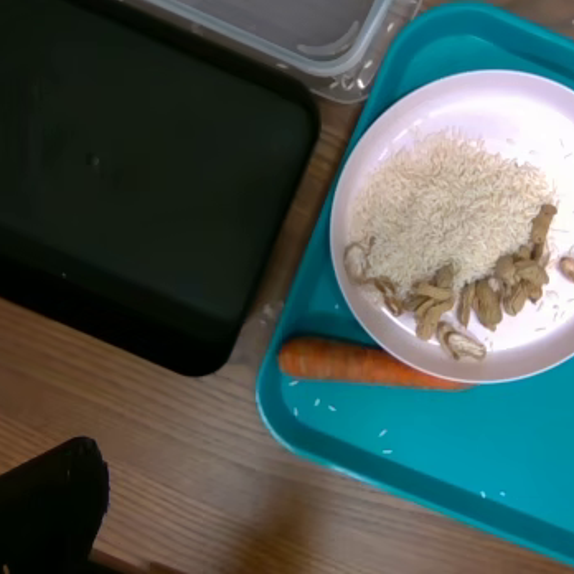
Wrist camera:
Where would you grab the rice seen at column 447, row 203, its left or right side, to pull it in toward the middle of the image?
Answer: Left
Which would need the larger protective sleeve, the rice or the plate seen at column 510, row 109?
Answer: The plate
